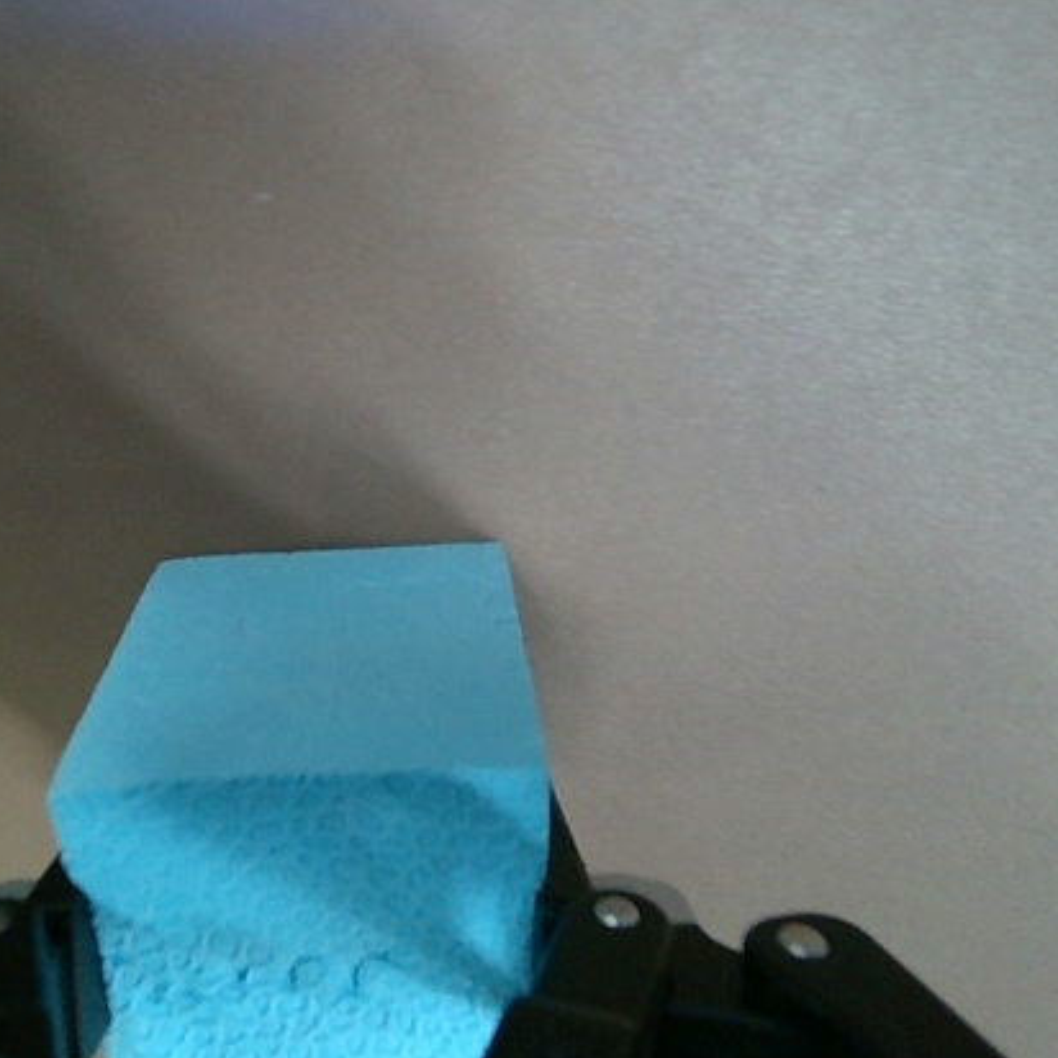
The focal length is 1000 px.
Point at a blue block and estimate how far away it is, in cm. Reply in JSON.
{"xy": [301, 789], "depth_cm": 11.1}
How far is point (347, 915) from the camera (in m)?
0.116
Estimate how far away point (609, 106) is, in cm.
14.5
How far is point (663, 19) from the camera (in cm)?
14.1
